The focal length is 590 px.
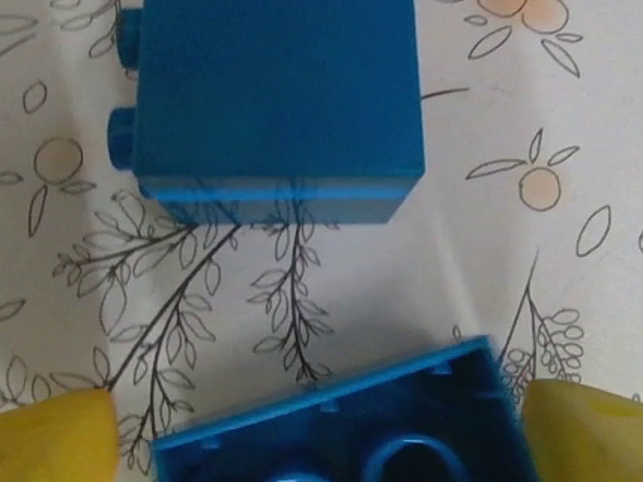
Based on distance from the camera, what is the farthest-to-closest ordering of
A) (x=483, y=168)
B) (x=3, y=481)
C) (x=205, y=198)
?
(x=483, y=168)
(x=205, y=198)
(x=3, y=481)

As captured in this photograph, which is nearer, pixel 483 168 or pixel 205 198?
pixel 205 198

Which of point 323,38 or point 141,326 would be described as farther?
point 141,326

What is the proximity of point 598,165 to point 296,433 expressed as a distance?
0.240 feet

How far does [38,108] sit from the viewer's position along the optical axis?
107 millimetres

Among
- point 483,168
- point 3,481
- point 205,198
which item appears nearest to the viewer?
point 3,481

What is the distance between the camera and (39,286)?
4.00 inches

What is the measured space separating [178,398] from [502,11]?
96 millimetres

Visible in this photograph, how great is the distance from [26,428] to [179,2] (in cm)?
6.1

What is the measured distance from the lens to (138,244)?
0.104 meters

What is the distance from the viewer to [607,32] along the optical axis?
0.116 metres

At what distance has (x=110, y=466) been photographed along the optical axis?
0.094 meters

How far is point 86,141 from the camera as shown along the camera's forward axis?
0.350 ft

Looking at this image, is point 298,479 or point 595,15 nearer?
point 298,479

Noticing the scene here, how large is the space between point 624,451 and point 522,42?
0.255 ft

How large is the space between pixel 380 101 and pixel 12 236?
7.1cm

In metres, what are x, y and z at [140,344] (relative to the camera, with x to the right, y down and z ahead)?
(-0.031, 0.018, 0.101)

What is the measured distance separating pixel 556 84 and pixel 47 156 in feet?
0.321

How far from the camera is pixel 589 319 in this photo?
10.4 cm

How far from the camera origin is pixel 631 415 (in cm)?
8.0

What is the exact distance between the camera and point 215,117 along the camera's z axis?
0.075 metres

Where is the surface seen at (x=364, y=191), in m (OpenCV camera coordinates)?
(0.006, -0.007, 0.083)

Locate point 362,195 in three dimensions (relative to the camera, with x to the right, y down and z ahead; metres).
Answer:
(0.006, -0.007, 0.086)
